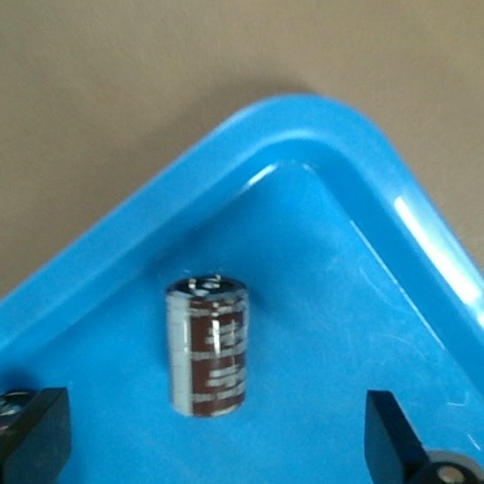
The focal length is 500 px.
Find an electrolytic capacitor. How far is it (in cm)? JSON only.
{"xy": [206, 305], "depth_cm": 18.2}
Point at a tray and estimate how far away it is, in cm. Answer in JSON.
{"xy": [295, 201], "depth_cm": 19.5}
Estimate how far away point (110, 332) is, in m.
0.21
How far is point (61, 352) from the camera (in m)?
0.21
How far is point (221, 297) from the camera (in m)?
0.18
